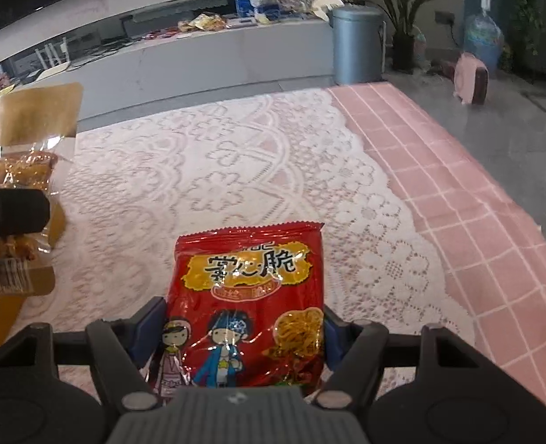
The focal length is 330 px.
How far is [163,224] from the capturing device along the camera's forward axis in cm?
30.4

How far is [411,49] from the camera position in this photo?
1.57 meters

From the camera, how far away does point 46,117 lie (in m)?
0.13

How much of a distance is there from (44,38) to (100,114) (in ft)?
2.06

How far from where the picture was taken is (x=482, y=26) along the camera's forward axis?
1499 millimetres

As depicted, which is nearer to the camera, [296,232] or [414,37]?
[296,232]

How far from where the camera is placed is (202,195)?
331mm

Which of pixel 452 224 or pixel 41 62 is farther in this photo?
pixel 41 62

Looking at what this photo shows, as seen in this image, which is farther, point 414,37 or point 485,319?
point 414,37

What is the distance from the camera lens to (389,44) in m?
1.61

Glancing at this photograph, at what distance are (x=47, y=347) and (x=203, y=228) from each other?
0.766 ft

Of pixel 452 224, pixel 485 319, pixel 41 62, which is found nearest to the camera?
pixel 485 319

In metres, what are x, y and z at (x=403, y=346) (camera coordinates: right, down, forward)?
(0.039, 0.036, 0.087)

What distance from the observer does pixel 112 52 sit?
4.562ft

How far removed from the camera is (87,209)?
33.2cm

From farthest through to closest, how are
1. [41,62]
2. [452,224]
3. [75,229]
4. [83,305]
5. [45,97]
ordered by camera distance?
1. [41,62]
2. [75,229]
3. [452,224]
4. [83,305]
5. [45,97]

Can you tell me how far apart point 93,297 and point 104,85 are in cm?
155.2

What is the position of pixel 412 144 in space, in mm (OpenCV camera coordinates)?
(174, -95, 381)

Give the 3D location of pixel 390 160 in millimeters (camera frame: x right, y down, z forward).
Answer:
(135, -70, 359)

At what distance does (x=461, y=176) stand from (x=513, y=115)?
1.51 meters

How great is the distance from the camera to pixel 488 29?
147.5 cm

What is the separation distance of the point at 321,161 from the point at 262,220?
108 mm

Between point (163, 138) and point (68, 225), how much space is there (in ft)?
0.59
